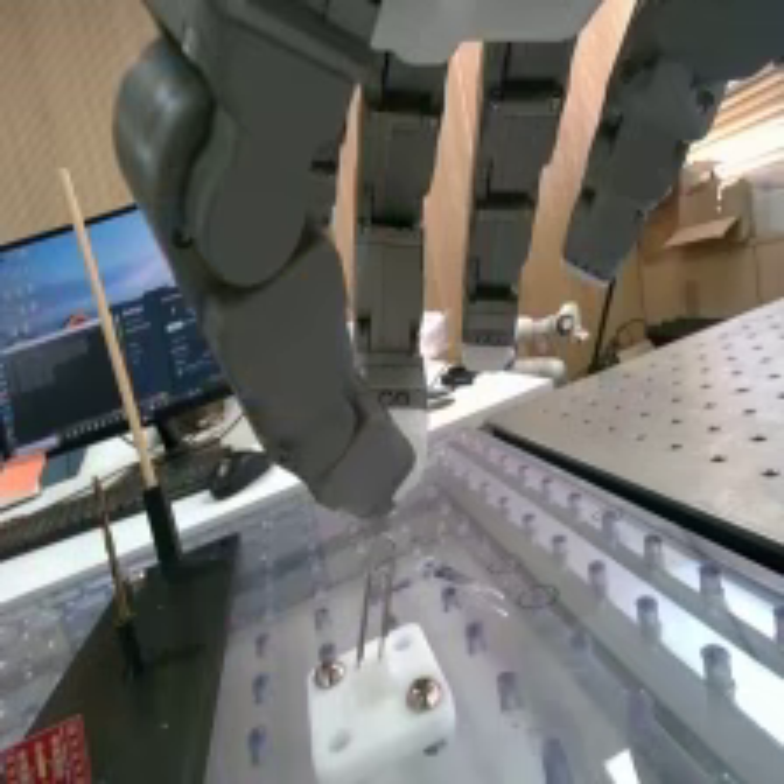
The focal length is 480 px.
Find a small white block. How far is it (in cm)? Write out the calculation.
Location: (362, 726)
Edges: (313, 737), (441, 673)
Span in the image = √((441 - 313)² + (737 - 673)²) = 143 px
Physical span ≈ 3.8 cm
Distance from the camera = focal length × physical span / span in the image = 480 × 3.8 / 143 = 12.8 cm
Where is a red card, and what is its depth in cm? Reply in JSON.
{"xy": [54, 754], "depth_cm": 12.7}
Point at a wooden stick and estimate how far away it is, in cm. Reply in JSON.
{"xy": [120, 372], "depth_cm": 25.9}
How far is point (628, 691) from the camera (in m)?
0.125
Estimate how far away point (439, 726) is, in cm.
12.6
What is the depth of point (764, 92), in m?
2.315
